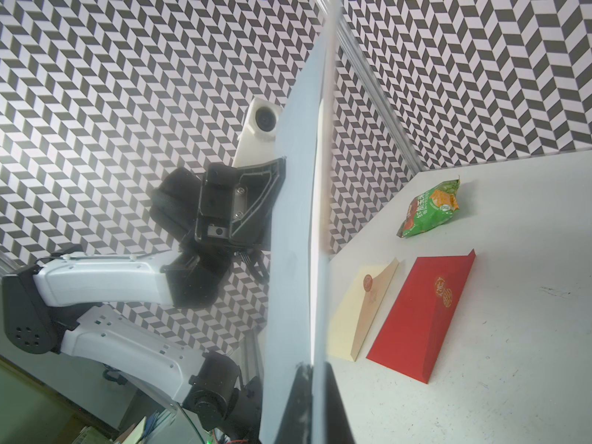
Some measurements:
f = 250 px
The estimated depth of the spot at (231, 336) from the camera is 70.2cm.
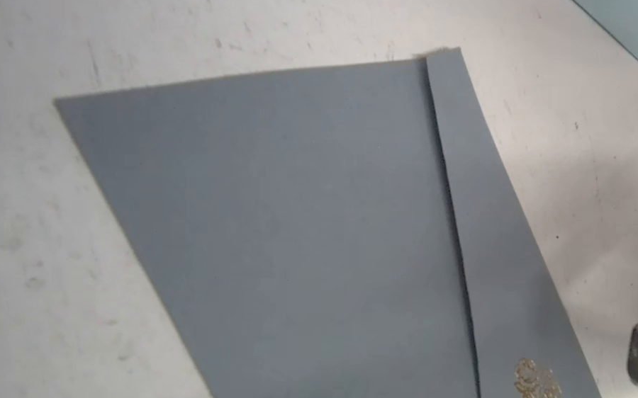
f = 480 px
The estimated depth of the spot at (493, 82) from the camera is 17.2cm.
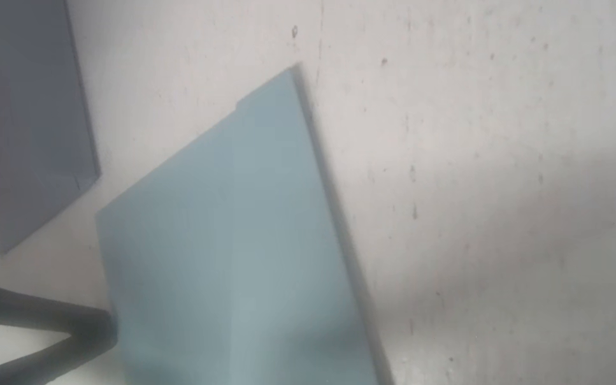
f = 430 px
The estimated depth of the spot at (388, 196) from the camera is 10.0cm.
